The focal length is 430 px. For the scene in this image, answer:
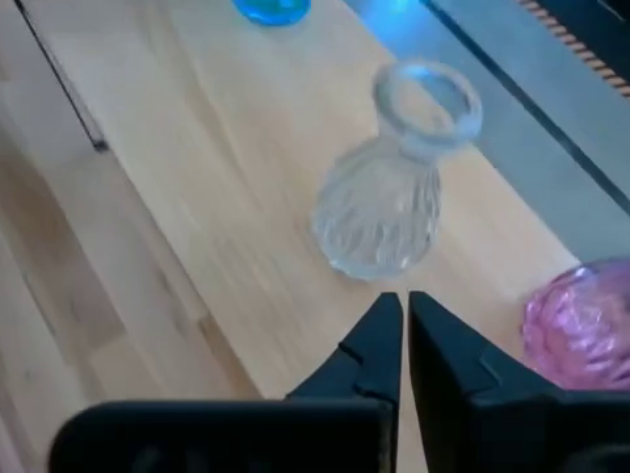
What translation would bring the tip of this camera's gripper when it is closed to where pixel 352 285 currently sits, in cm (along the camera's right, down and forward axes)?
(-0.3, 0.7, 11.5)

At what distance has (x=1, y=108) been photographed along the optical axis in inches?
16.40

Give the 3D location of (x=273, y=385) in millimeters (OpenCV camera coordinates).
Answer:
(-18, 68, 197)

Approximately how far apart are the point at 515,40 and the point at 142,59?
2.114m

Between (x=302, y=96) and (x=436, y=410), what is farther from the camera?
(x=302, y=96)

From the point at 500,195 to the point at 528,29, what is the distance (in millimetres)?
2170

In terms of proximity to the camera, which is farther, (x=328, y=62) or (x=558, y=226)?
(x=558, y=226)

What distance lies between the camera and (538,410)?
3.8 centimetres

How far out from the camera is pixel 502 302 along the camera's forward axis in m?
0.228

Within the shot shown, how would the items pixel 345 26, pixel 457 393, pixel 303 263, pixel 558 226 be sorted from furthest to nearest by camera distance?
1. pixel 558 226
2. pixel 345 26
3. pixel 303 263
4. pixel 457 393

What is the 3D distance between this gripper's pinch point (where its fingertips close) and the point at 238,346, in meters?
0.117

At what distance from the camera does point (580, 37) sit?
6.530 feet

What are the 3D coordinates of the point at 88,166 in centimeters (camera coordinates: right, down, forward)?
(-19.9, -6.2, 40.1)

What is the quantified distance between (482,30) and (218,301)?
2.134m

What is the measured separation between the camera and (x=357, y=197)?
0.637 feet

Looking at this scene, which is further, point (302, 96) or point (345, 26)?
point (345, 26)

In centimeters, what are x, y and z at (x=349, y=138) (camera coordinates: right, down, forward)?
(2.2, -6.1, 26.5)

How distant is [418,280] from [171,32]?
0.729ft

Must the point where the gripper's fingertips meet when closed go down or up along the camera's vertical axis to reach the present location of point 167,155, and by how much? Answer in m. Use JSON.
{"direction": "up", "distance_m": 0.063}

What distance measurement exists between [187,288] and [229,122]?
0.160 m

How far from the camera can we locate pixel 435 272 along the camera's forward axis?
0.231m

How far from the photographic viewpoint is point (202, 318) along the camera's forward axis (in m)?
0.353

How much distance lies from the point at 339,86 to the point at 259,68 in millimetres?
53

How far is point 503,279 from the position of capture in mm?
234

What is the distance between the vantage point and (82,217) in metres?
0.379

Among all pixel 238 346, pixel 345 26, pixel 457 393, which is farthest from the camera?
pixel 345 26

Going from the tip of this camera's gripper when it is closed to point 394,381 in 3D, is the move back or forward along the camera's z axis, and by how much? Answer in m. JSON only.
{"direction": "back", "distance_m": 0.044}
